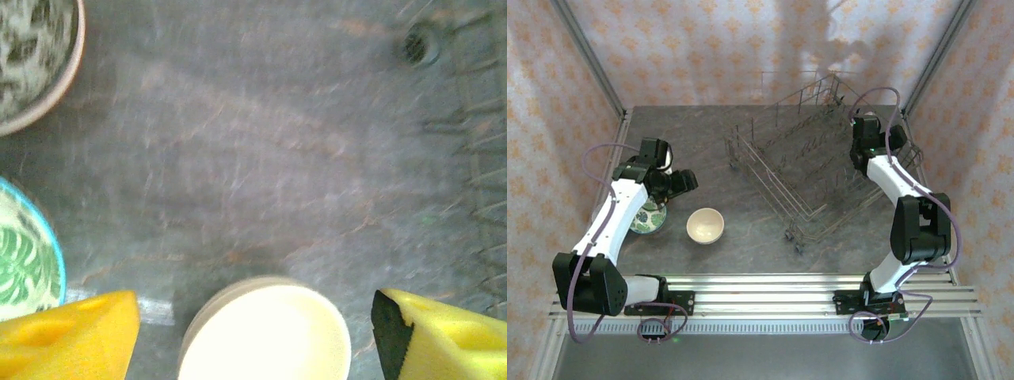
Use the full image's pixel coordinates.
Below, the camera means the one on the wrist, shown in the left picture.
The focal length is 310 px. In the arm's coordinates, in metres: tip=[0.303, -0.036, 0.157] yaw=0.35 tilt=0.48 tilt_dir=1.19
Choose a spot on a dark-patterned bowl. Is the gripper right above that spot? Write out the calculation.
Dark-patterned bowl: at (32, 55)
Spot straight below the gripper: (190, 219)
Error right in the picture ≈ -0.085 m
Error up in the picture ≈ 0.101 m
Picture right, in the arm's axes = (cos(yaw), sin(yaw)) = (cos(0.35), sin(0.35)) = (0.939, 0.343)
Picture up, in the arm's axes = (-sin(yaw), cos(yaw)) = (-0.343, 0.939)
Move = error right × picture right + error up × picture up = -0.085 × (0.939, 0.343) + 0.101 × (-0.343, 0.939) = (-0.114, 0.066) m
New position = tip + move = (0.303, -0.036) + (-0.114, 0.066) = (0.189, 0.030) m
Length of the move = √((-0.114)² + 0.066²) = 0.132 m
Lined up (within 0.02 m)? 0.132 ≥ 0.02, so no
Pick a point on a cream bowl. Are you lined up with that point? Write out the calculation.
Cream bowl: at (265, 333)
Spot straight below the gripper: (190, 219)
Error right in the picture ≈ 0.056 m
Error up in the picture ≈ -0.096 m
Picture right, in the arm's axes = (cos(yaw), sin(yaw)) = (cos(0.35), sin(0.35)) = (0.939, 0.343)
Picture up, in the arm's axes = (-sin(yaw), cos(yaw)) = (-0.343, 0.939)
Move = error right × picture right + error up × picture up = 0.056 × (0.939, 0.343) + (-0.096) × (-0.343, 0.939) = (0.086, -0.071) m
New position = tip + move = (0.303, -0.036) + (0.086, -0.071) = (0.389, -0.107) m
Length of the move = √(0.086² + (-0.071)²) = 0.112 m
Lined up (within 0.02 m)? 0.112 ≥ 0.02, so no
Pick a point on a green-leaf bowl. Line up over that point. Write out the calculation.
Green-leaf bowl: at (24, 265)
Spot straight below the gripper: (190, 219)
Error right in the picture ≈ -0.099 m
Error up in the picture ≈ -0.014 m
Picture right, in the arm's axes = (cos(yaw), sin(yaw)) = (cos(0.35), sin(0.35)) = (0.939, 0.343)
Picture up, in the arm's axes = (-sin(yaw), cos(yaw)) = (-0.343, 0.939)
Move = error right × picture right + error up × picture up = -0.099 × (0.939, 0.343) + (-0.014) × (-0.343, 0.939) = (-0.088, -0.047) m
New position = tip + move = (0.303, -0.036) + (-0.088, -0.047) = (0.215, -0.083) m
Length of the move = √((-0.088)² + (-0.047)²) = 0.100 m
Lined up before the move (within 0.02 m)? 0.100 ≥ 0.02, so no
